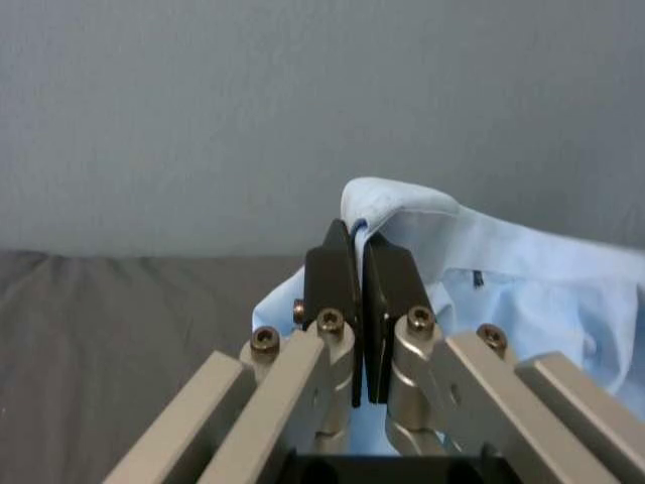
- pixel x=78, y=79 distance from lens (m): 0.347
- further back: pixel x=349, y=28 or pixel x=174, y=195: pixel x=174, y=195
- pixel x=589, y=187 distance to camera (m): 0.483
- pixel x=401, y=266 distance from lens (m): 0.115
